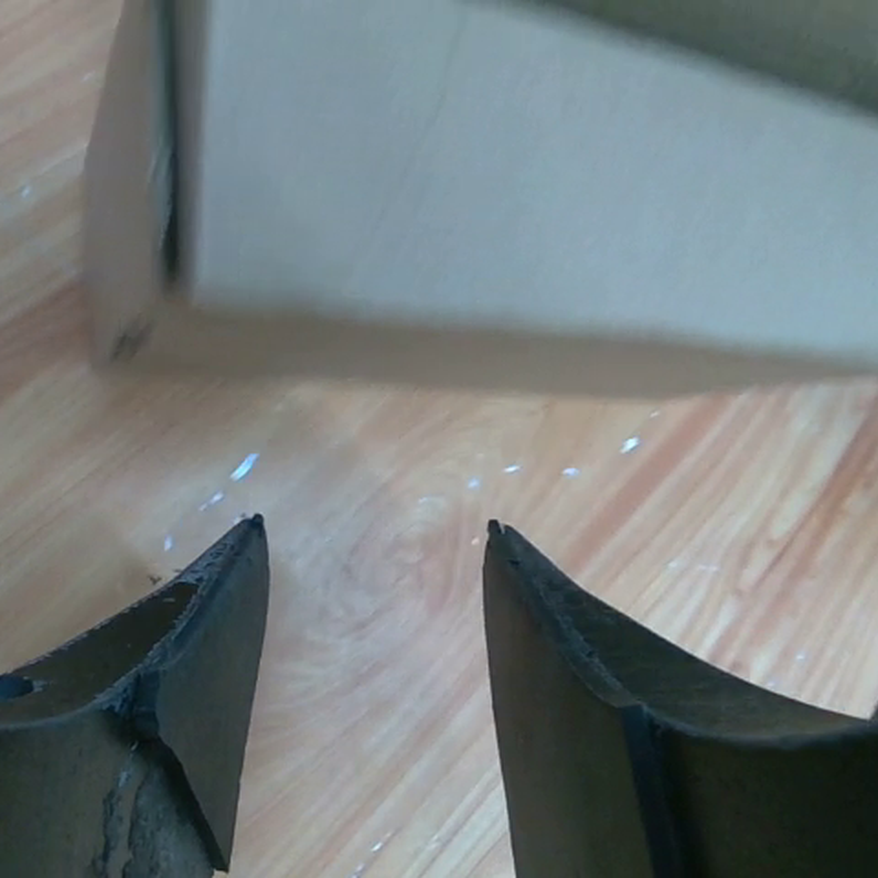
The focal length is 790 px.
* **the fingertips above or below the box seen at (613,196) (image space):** below
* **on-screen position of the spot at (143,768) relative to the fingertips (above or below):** below
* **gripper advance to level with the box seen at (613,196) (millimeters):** 27
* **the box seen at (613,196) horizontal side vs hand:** right
